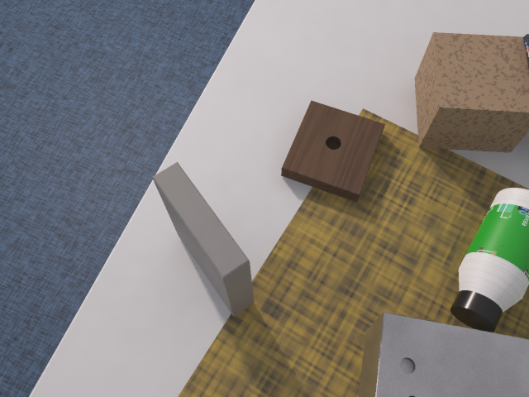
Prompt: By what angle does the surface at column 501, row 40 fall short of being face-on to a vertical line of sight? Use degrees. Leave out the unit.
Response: 0

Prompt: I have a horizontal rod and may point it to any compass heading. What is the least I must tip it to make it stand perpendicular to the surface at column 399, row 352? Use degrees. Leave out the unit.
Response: 90

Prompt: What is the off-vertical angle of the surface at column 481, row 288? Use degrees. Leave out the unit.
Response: 57

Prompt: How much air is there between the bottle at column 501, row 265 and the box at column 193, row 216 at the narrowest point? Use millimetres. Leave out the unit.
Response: 134

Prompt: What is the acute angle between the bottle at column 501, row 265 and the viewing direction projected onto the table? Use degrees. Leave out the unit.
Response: 34

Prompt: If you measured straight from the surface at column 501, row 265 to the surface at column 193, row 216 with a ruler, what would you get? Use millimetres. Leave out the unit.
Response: 204

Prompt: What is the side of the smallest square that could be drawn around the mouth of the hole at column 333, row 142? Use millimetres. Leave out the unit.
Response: 12

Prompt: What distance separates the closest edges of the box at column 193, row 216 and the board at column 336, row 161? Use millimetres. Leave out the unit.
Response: 77

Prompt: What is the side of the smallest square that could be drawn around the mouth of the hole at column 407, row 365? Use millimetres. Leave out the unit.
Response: 9

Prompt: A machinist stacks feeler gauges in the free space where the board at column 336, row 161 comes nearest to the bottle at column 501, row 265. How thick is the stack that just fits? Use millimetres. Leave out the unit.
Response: 86

